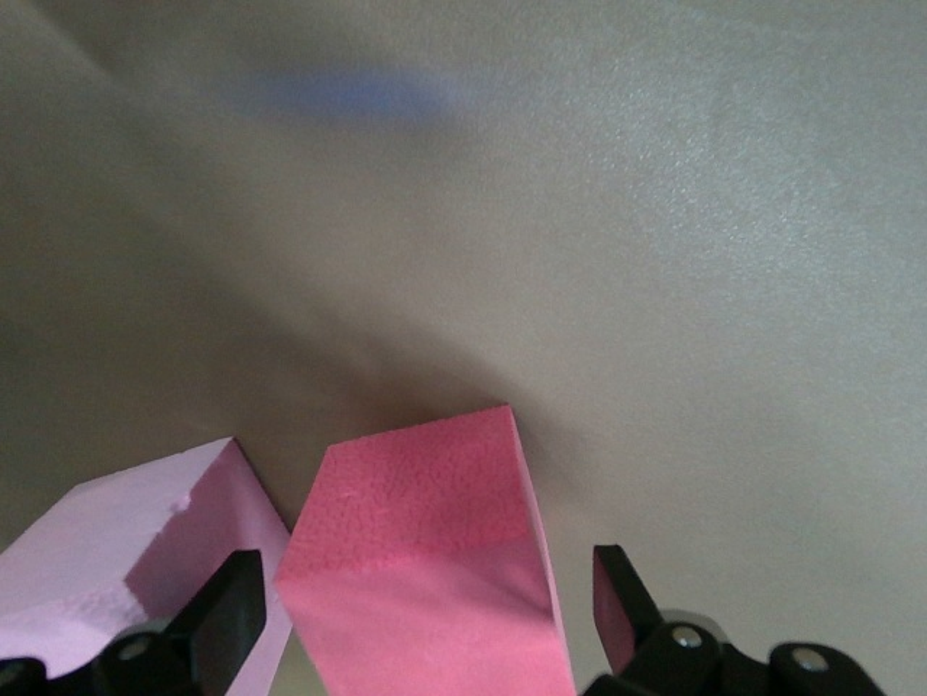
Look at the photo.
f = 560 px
How far is the fingertip position from the lilac block at (109, 557)?
A. 81 mm B. 56 mm
A
